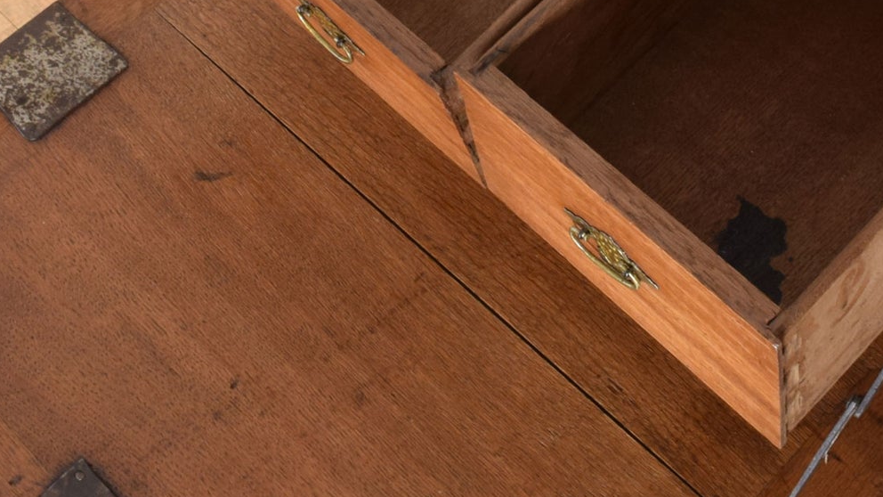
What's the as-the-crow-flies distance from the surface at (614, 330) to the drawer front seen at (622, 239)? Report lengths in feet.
~1.1 ft
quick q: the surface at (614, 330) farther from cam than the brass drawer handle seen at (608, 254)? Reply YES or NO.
YES
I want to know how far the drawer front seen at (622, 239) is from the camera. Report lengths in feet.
~4.7 ft
